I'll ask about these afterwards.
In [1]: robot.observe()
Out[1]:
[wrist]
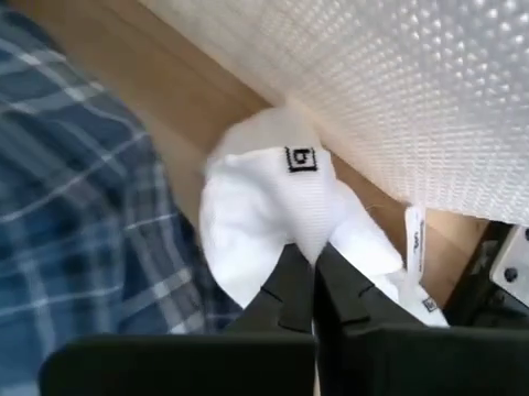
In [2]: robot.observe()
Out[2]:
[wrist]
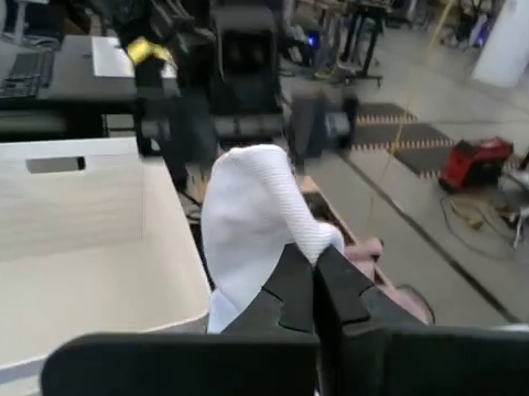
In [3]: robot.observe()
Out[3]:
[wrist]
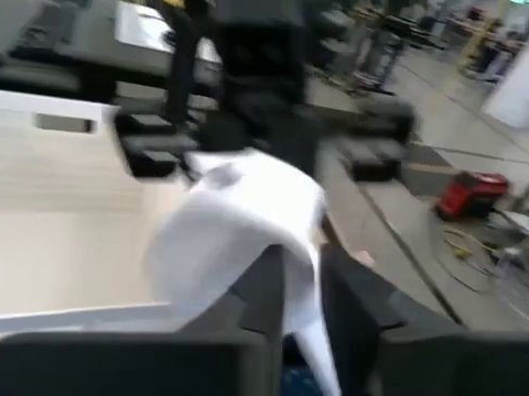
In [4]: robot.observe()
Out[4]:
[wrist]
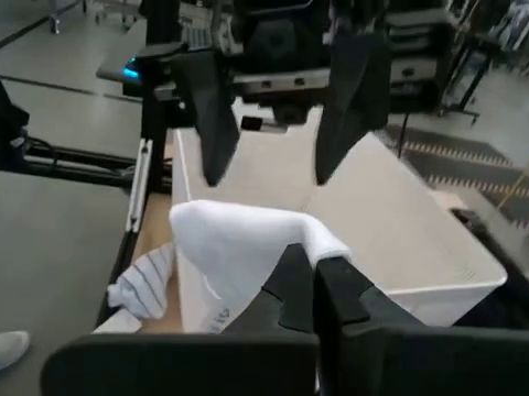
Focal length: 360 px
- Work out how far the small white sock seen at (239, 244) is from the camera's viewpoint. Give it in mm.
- Looks like 134 millimetres.
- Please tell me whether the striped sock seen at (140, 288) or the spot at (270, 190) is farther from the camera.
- The spot at (270, 190), by depth.
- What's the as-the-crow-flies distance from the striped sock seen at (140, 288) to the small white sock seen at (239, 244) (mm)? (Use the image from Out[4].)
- Around 332 millimetres.
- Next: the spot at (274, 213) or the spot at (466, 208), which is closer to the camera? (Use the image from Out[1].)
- The spot at (274, 213), it seems.
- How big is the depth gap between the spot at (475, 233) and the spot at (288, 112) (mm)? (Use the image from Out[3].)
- by 2537 millimetres
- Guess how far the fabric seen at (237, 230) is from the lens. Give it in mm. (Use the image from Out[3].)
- 116 millimetres from the camera.
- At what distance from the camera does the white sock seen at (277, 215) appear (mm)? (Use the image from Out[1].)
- I'd say 113 millimetres.
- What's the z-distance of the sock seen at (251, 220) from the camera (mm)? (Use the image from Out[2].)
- Looks like 119 millimetres.
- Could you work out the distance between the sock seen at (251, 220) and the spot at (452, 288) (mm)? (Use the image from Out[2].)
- approx 2117 millimetres
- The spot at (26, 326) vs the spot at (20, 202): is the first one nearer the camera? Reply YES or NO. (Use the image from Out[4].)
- YES.
